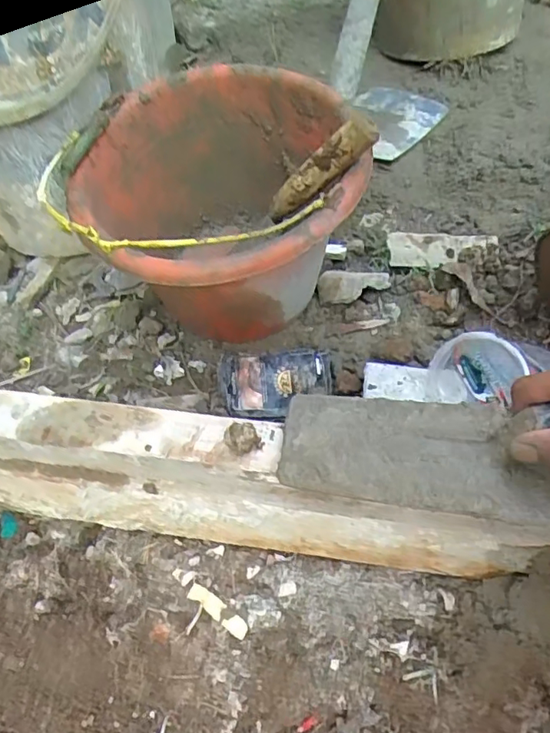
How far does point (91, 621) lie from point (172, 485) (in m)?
0.167

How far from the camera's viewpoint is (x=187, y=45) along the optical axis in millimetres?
1404

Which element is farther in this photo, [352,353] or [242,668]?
[352,353]

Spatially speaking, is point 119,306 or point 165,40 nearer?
point 119,306

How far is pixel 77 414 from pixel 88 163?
290 mm

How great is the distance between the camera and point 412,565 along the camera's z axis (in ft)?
1.491

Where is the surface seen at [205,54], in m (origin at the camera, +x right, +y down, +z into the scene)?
(-0.169, -0.758, 1.392)

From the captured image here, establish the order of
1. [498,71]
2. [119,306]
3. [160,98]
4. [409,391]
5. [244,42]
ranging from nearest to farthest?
[409,391], [160,98], [119,306], [498,71], [244,42]

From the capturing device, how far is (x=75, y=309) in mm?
731

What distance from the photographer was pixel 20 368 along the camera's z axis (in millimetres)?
661

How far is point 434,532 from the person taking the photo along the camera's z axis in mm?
399

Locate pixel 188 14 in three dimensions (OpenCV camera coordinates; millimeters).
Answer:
(-252, -1027, 1675)

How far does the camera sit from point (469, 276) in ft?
2.217

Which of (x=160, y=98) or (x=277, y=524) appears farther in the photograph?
(x=160, y=98)

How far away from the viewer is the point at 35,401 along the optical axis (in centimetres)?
43.7

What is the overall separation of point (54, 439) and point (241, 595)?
20.2 centimetres

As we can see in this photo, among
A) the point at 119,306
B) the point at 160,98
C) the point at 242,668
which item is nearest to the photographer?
the point at 242,668

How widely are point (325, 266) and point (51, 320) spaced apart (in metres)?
0.359

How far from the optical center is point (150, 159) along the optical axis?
2.207ft

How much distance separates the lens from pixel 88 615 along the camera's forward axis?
0.488m

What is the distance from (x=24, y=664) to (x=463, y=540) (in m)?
0.396

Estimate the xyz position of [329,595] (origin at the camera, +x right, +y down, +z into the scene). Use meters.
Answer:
(0.045, 0.192, 0.469)

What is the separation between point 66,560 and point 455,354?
0.415 meters
